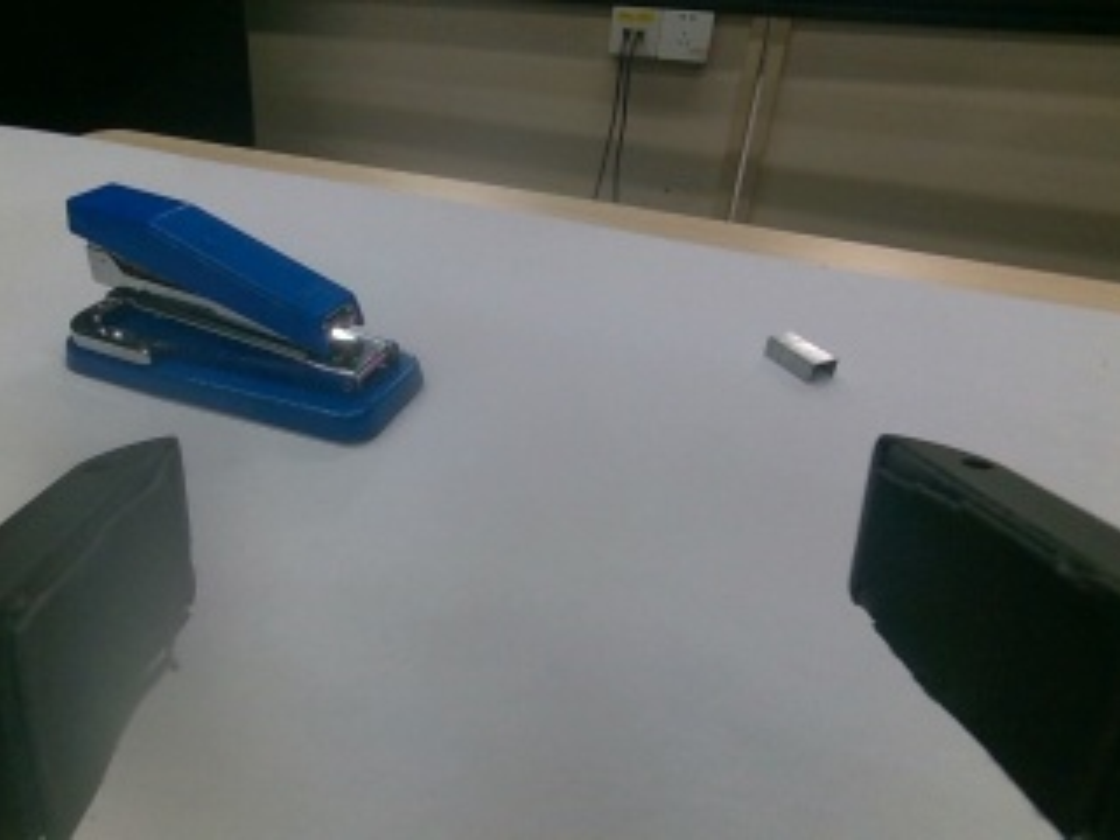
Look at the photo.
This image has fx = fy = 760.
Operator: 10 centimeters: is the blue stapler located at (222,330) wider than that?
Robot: no
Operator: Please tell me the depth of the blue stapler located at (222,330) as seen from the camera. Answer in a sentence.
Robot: Seen from the camera, the blue stapler located at (222,330) lies at a depth of 0.265 meters.
